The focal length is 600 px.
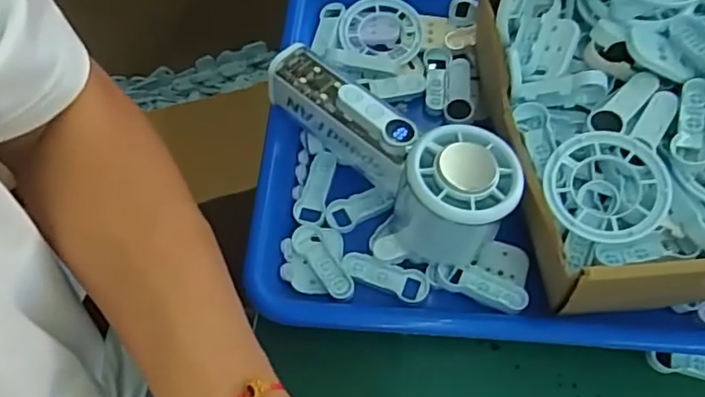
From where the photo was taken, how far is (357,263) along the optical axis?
346 millimetres

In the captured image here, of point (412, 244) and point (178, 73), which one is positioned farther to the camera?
point (178, 73)

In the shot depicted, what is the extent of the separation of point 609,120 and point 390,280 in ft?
0.47

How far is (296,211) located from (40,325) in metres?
0.15

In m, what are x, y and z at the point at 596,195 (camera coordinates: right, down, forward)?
(0.120, -0.001, 0.295)

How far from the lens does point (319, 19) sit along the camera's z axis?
0.42 meters

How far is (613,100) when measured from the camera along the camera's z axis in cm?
30.9

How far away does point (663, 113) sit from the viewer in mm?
303

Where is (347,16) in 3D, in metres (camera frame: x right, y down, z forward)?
(-0.004, -0.125, 0.411)

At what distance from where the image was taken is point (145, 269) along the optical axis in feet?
0.83

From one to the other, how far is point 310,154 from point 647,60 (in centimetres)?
19.4

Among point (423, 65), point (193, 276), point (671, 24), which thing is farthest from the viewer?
point (423, 65)

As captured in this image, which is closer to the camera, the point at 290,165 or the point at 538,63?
the point at 538,63

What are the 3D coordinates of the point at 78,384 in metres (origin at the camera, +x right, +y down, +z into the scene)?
(-0.125, 0.085, 0.273)

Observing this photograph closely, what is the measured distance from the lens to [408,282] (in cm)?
34.1

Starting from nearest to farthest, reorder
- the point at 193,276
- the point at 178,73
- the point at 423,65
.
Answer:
1. the point at 193,276
2. the point at 423,65
3. the point at 178,73

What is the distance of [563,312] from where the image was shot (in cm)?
31.1

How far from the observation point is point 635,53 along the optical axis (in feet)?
1.02

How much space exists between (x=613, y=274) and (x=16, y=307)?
0.820ft

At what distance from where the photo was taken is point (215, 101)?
2.217 feet

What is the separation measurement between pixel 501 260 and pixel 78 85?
237mm
